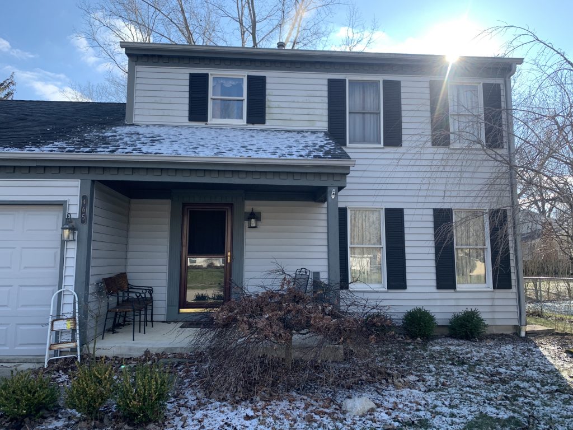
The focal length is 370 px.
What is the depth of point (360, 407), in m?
3.81
